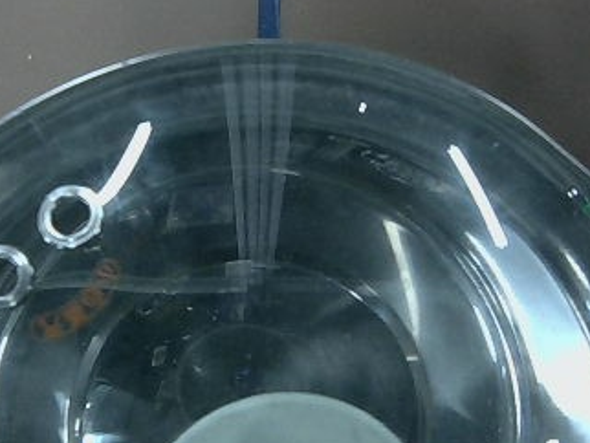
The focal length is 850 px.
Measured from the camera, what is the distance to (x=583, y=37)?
14.69 inches

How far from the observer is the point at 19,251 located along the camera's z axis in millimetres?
240

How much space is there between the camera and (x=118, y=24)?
35.2 centimetres

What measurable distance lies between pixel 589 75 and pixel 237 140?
0.20 metres

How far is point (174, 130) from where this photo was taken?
24.0 centimetres

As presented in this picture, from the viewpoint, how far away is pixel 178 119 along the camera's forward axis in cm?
23.8

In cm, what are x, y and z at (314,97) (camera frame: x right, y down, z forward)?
(0.5, -3.5, 23.8)

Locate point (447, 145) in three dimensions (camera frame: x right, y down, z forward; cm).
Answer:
(4.3, -2.1, 24.2)

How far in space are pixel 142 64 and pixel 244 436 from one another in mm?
106

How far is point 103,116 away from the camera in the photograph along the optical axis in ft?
0.76

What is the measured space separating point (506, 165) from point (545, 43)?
153 mm

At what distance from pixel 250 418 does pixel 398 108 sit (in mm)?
102

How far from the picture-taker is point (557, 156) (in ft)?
0.78

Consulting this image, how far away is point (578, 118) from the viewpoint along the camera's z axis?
37.2 cm

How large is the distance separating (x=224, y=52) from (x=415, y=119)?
0.184 feet

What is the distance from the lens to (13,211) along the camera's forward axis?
234 mm

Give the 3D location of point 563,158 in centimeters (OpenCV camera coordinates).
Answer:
(7.3, -1.7, 23.7)
